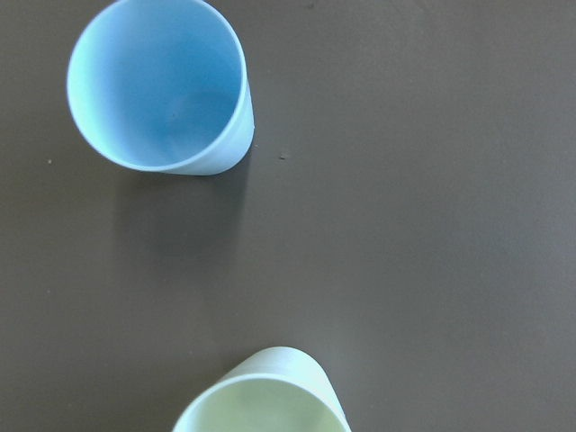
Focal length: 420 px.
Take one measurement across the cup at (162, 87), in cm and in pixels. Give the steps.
Actual size ≈ 7.8 cm
Opposite edges: (67, 87), (248, 87)
Size in pixels = 248 − 67 = 181 px
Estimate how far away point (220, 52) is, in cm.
20.4
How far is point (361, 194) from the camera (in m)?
0.244
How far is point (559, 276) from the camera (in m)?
0.232
